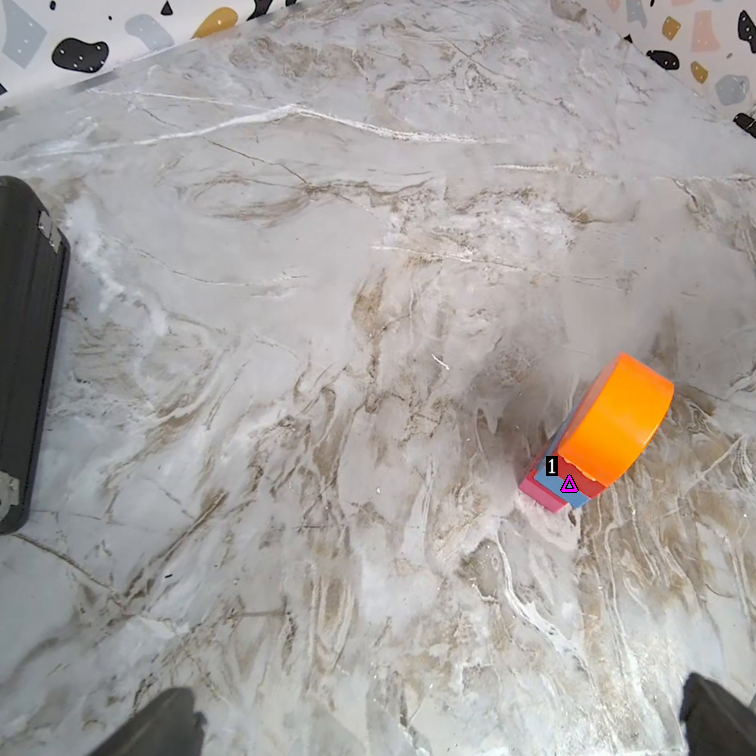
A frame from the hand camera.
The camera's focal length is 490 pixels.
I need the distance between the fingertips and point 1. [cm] 19.5 cm
